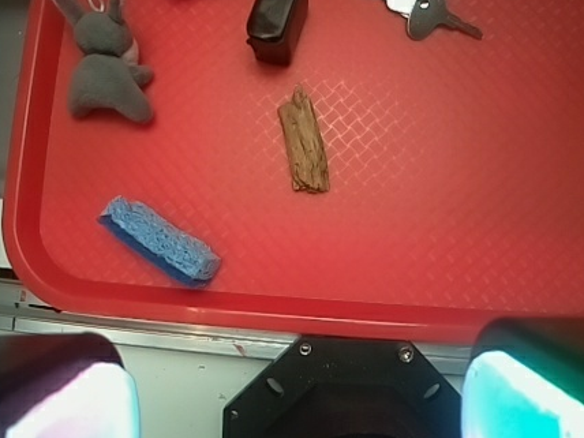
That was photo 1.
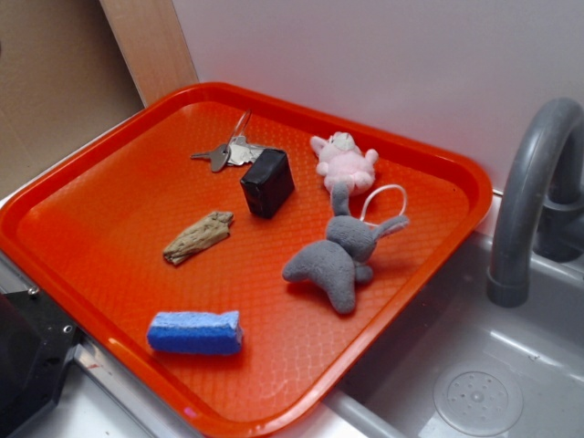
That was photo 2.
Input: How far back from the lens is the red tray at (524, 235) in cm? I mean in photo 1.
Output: 32.1
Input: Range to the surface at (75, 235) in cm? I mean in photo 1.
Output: 32.8
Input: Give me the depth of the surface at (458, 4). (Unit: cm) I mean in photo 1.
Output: 32.9
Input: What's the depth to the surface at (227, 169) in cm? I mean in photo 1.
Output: 32.9
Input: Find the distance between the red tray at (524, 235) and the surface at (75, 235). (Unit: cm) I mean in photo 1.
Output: 32.7
